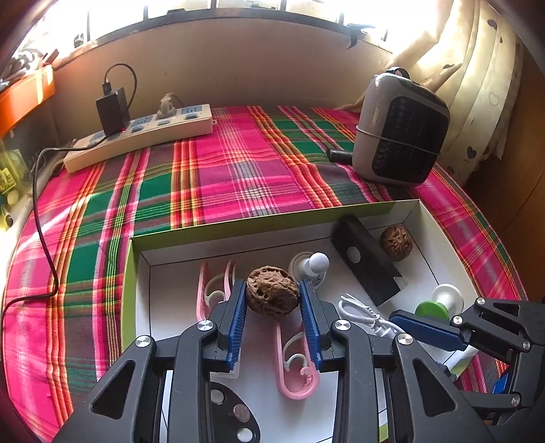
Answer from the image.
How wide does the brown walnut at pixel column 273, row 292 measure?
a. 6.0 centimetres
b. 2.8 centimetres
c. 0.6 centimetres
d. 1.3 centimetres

b

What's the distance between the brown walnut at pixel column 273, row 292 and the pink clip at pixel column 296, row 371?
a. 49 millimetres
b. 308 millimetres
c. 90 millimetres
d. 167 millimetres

a

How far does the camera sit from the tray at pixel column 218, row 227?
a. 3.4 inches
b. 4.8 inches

b

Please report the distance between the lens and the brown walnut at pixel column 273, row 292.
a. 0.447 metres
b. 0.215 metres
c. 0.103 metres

c

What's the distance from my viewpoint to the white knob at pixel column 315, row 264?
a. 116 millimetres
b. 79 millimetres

a

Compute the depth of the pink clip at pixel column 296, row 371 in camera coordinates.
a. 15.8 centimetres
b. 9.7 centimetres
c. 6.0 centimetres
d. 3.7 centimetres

b

